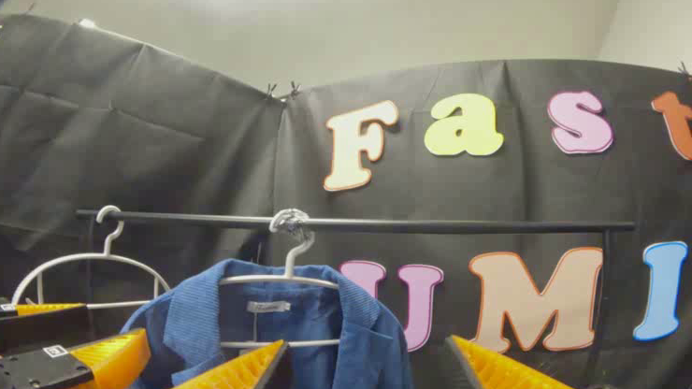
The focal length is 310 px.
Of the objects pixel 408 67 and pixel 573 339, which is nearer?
pixel 573 339

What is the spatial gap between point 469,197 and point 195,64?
1151mm

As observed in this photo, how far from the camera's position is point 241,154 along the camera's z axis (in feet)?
3.50

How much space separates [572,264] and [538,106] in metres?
0.55

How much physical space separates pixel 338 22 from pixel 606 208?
55.86 inches

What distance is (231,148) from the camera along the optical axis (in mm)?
1031

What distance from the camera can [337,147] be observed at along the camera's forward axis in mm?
1075

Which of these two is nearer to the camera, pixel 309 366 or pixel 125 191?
pixel 309 366

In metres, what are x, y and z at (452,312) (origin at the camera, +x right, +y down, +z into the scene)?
(0.271, 0.341, 0.670)

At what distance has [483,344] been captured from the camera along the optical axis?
1.973 feet

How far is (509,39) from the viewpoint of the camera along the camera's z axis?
984mm

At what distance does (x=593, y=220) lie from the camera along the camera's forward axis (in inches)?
22.09

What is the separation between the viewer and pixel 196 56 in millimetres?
1522

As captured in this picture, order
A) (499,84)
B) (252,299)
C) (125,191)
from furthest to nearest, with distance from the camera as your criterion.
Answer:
(499,84)
(125,191)
(252,299)

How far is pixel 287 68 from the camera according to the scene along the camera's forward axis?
1.48 meters

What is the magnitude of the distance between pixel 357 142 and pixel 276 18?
3.379ft

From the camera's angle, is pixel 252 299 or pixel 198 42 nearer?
pixel 252 299

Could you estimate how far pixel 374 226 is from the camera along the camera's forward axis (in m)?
0.36

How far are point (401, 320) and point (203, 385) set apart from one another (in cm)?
73.9

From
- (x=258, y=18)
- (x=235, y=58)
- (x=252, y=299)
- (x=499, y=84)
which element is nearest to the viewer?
(x=252, y=299)

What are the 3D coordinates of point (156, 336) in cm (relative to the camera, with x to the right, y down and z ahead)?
(-19.2, 15.2, 21.8)

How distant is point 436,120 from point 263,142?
0.69 metres

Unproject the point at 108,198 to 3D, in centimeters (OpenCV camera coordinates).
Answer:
(-65.4, -0.7, 62.5)
